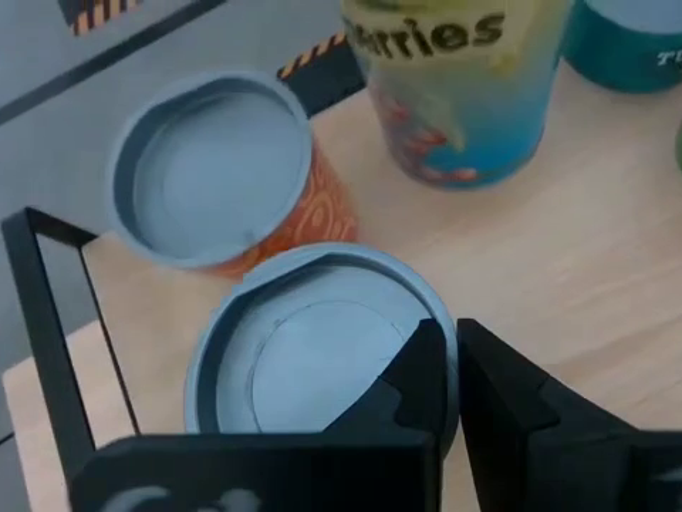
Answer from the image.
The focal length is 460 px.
Depth reading at the whitish-grey lid at (x=210, y=165) (inches)? No need to be exact. Just the number.
6
i wonder if the whitish-grey lid at (x=210, y=165) is wider than 1 inch
Yes.
